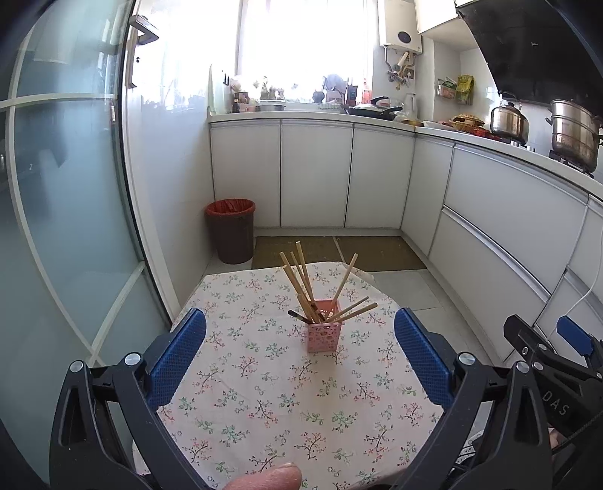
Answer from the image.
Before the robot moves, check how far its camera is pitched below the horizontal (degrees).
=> 30
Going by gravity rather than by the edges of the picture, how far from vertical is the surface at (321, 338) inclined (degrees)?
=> 1
